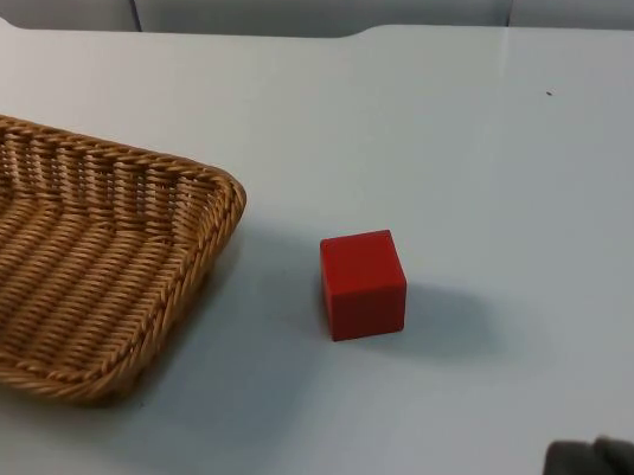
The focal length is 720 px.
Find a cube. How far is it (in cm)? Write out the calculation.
Location: (363, 283)
Edge pixels: (356, 235), (372, 336)
Apparent span = sqrt((372 - 356)^2 + (336 - 235)^2) = 102 px
Physical span ≈ 6.9 cm
Distance = focal length * physical span / apparent span = 720 * 6.9 / 102 = 48.7 cm
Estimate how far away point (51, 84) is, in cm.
71.5
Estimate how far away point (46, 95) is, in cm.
70.2
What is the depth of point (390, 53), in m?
0.736
